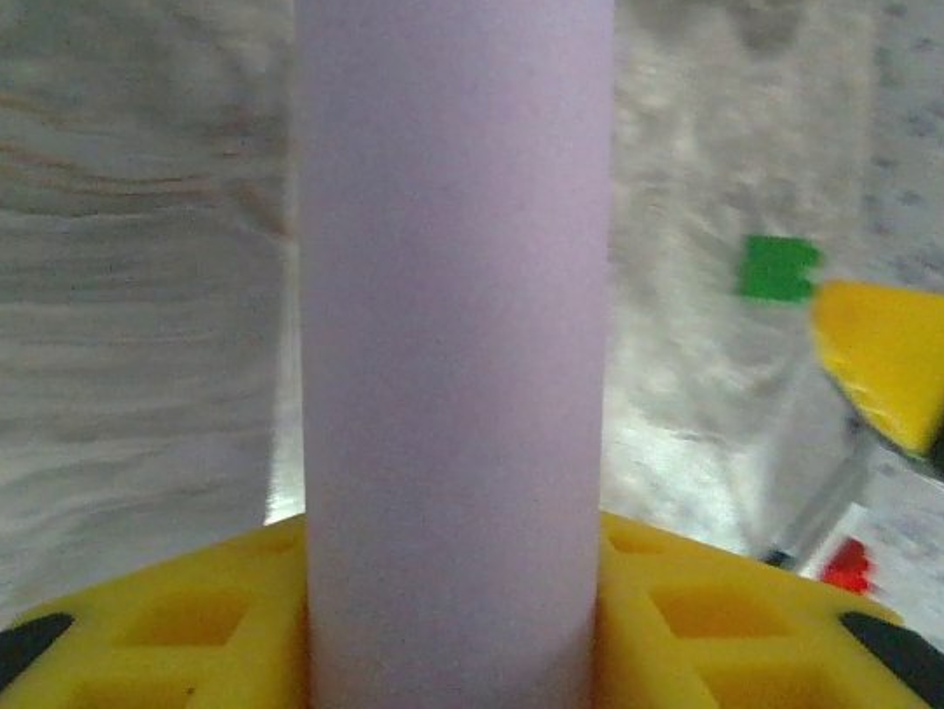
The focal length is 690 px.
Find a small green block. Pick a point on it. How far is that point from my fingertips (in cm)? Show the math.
Where the fingertips would meet: pixel (450, 548), depth ≈ 9.3 cm
Small green block: pixel (775, 268), depth ≈ 33.1 cm
Ahead = object depth - fingertip depth = 33.1 - 9.3 = 23.8 cm
Right of the fingertips ≈ 16.1 cm
Down from the fingertips ≈ -4.6 cm
Total distance = √(ahead² + right² + down²) = √(23.8² + 16.1² + (-4.6)²) = 29.1 cm
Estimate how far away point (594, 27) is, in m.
0.06
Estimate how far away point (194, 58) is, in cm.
13.7
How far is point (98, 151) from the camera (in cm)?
12.6
